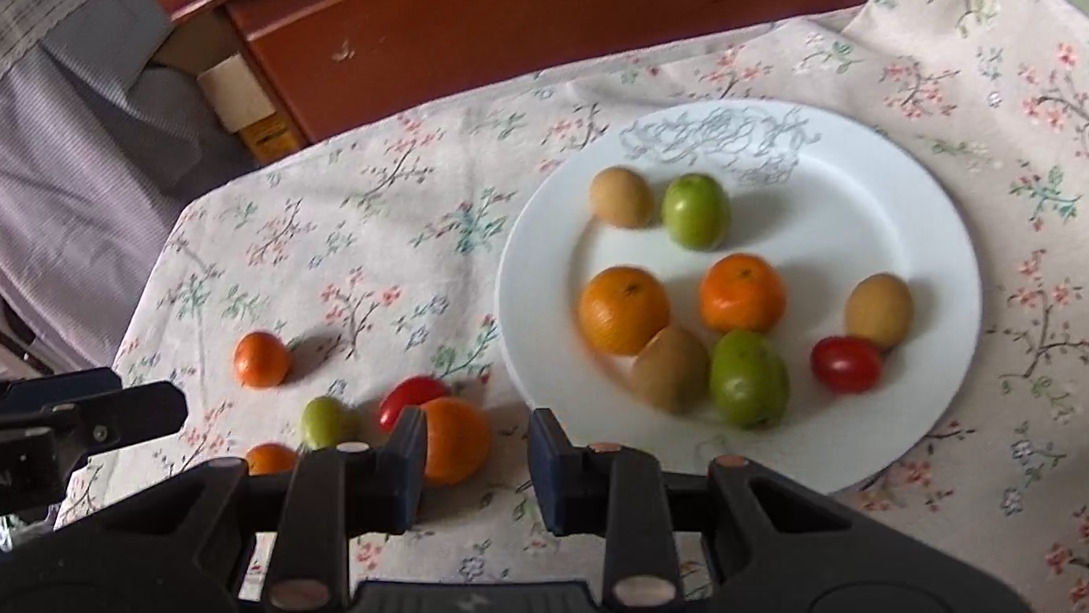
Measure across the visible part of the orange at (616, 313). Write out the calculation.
True span ≈ 3.5 cm
Endpoints: (587, 342), (655, 278)
Span in the image = √((655 - 587)² + (342 - 278)²) = 93 px
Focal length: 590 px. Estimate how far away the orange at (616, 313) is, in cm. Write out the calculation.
Depth = focal length × true span / span in the image = 590 × 3.5 / 93 = 22.2 cm
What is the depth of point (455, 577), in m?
0.19
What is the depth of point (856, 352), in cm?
16.5
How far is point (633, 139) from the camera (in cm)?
28.4
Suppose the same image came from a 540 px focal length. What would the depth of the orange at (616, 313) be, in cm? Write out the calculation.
Depth = focal length × true span / span in the image = 540 × 3.5 / 93 = 20.3 cm
